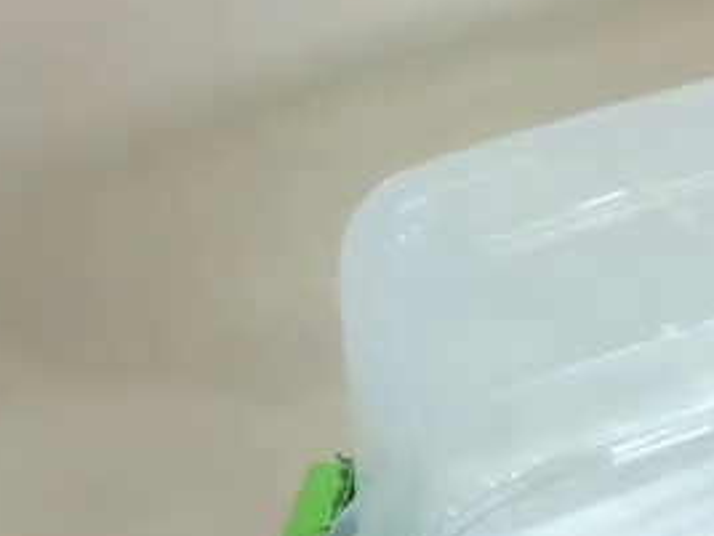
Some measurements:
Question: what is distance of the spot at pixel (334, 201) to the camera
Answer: ~30.2cm

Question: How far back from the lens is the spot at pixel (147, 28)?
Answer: ~26.6cm

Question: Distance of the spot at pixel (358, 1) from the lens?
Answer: ~27.9cm

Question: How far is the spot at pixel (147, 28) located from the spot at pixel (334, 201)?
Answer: ~7.9cm

